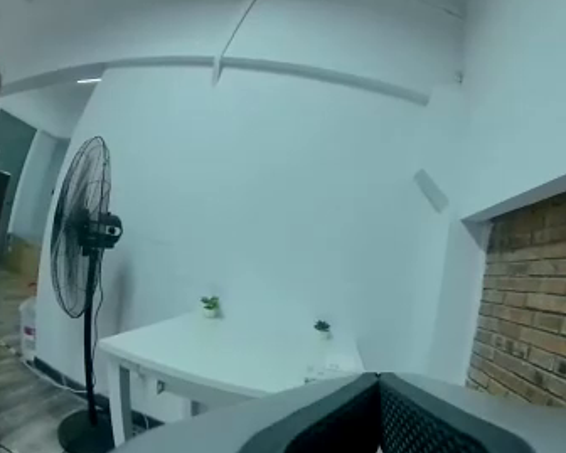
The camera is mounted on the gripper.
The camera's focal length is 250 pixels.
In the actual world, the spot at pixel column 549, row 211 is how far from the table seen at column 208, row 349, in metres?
That's roughly 1.211 metres.
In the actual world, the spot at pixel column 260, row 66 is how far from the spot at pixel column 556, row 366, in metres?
That's roughly 1.887 metres.
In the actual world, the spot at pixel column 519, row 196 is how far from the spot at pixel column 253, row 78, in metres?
That's roughly 1.452 metres.
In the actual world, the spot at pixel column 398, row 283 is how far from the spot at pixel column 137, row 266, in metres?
That's roughly 1.325 metres.
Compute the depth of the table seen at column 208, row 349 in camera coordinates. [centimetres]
About 78.0 centimetres from the camera.
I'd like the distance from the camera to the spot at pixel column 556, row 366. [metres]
It's about 0.356 metres away.
